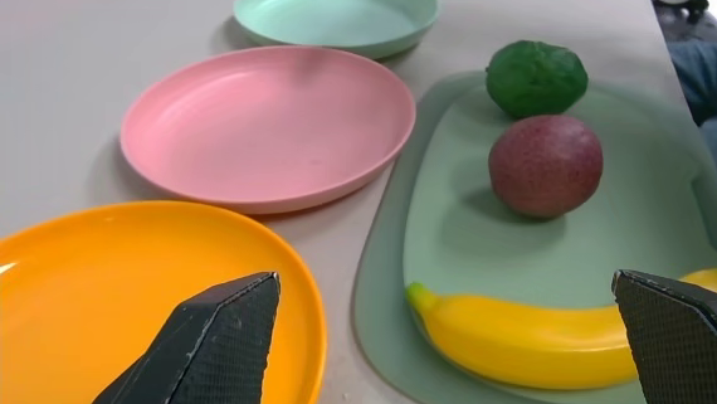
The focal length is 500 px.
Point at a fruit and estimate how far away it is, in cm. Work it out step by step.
Position in the image: (535, 78)
Opposite edges: (485, 84), (585, 71)
Span in the image = √((585 - 485)² + (84 - 71)²) = 101 px
Physical span ≈ 6.9 cm
Distance from the camera = focal length × physical span / span in the image = 500 × 6.9 / 101 = 34.2 cm
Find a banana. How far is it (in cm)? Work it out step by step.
Position in the image: (507, 342)
Opposite edges: (516, 384), (524, 305)
Span in the image = √((524 - 516)² + (384 - 305)²) = 79 px
Physical span ≈ 3.3 cm
Distance from the camera = focal length × physical span / span in the image = 500 × 3.3 / 79 = 20.9 cm
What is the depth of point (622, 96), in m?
0.40
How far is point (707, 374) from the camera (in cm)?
7.1
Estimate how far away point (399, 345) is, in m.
0.23
